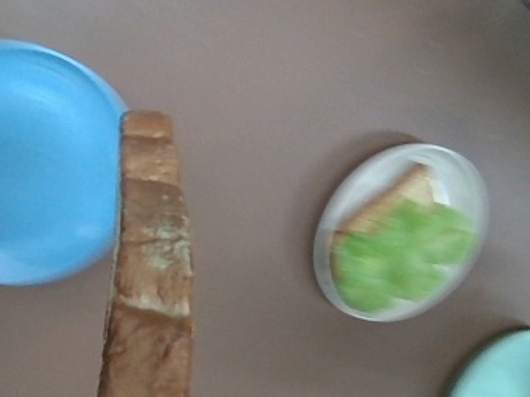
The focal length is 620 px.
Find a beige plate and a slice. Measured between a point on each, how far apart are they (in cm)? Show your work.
Beige plate: at (350, 206), depth ≈ 62.9 cm
Slice: at (144, 321), depth ≈ 13.1 cm
Offset across the image ≈ 18.5 cm
Depth offset = 62.9 - 13.1 = 49.8 cm
Distance = √(offset across the image² + depth offset²) = √(18.5² + 49.8²) = 53.1 cm
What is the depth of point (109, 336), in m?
0.130
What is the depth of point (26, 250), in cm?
53.8
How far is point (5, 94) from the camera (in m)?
0.485
